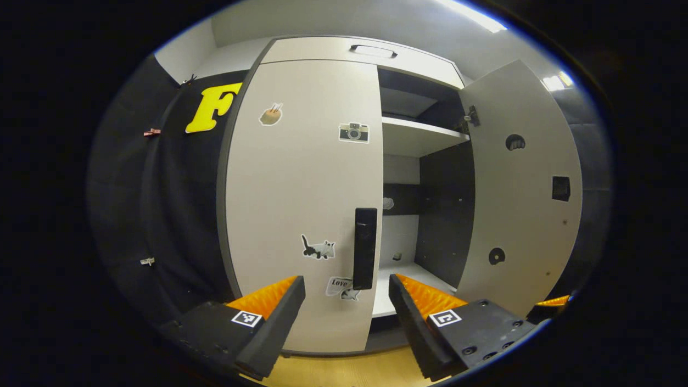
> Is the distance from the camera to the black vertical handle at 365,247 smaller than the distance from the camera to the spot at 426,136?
Yes
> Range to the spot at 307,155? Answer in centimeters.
25.0 centimeters
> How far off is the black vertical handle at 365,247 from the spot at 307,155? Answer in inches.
6.7 inches
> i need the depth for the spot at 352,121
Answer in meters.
0.260 meters
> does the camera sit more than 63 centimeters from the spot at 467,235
No
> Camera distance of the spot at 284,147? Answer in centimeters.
24.7 centimeters
